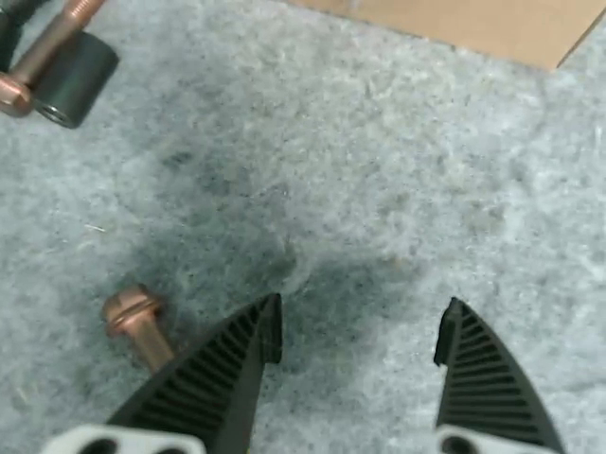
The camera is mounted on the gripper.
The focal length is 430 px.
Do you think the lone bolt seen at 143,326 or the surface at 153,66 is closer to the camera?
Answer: The lone bolt seen at 143,326.
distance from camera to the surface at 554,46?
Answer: 166 millimeters.
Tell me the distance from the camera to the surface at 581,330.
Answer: 148 millimeters.
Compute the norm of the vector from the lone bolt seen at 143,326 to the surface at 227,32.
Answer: 124 millimeters.
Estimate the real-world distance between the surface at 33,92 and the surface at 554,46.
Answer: 200 millimeters.
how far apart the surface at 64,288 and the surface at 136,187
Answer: 43 millimeters.
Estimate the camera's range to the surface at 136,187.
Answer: 161 millimeters.
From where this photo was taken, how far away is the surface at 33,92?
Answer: 161 millimeters.
